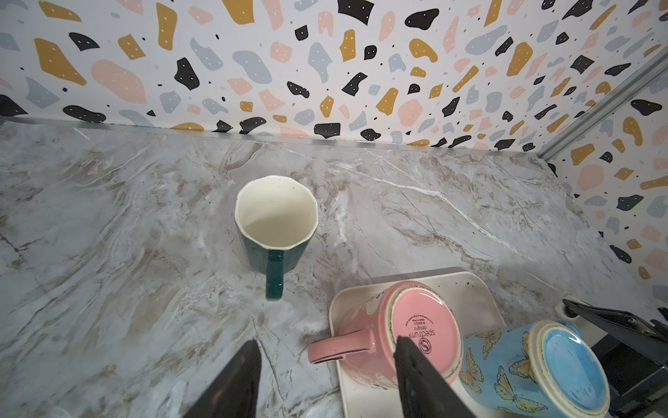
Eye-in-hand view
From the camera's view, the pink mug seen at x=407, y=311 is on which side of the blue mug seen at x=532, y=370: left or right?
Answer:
left
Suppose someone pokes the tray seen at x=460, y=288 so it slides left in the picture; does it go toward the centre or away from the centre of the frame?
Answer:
toward the centre
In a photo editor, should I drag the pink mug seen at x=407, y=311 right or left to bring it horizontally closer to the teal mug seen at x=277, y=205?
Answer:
left
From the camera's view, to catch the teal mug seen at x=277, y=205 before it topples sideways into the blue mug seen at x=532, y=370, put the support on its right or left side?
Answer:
right
